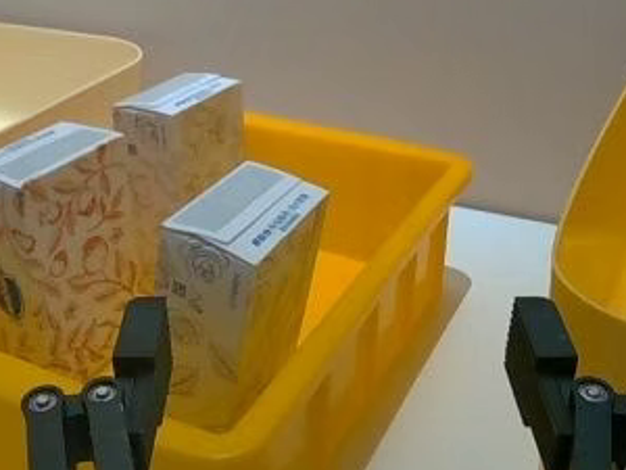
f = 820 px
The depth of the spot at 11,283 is 312 mm.
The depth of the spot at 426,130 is 515 mm.
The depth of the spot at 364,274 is 307 mm.
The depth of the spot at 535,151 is 495 mm.
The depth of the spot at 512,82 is 481 mm.
